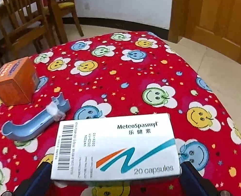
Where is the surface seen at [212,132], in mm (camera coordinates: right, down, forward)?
(87, 29, 118)

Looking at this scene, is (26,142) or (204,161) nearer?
(204,161)

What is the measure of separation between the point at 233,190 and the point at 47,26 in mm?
1303

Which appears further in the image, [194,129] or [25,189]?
[194,129]

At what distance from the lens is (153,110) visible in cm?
14.2

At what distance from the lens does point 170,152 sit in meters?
0.09

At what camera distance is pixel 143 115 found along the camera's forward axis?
0.11 m

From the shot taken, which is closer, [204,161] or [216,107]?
[204,161]

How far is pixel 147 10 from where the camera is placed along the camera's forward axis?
1350mm

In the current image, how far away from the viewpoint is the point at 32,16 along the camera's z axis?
0.88 metres

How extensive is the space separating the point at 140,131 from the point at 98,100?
69 mm

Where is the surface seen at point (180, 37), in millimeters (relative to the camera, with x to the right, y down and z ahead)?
(658, -693, 1459)

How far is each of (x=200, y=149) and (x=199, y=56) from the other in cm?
140.3

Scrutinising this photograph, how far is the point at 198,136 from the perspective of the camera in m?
0.12

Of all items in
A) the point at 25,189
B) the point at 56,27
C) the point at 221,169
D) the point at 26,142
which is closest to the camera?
the point at 25,189

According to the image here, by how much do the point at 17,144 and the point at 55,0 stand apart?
132.7cm

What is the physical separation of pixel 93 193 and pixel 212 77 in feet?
4.09

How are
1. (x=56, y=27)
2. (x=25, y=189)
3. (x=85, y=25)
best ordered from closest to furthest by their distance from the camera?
(x=25, y=189)
(x=56, y=27)
(x=85, y=25)

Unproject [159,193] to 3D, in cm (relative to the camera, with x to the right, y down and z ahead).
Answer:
(2.9, 6.8, 8.8)

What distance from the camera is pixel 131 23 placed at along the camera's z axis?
1.56 metres

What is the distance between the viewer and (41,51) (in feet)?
4.70

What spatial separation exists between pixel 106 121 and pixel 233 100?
114.4cm

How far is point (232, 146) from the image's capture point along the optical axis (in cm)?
10.6
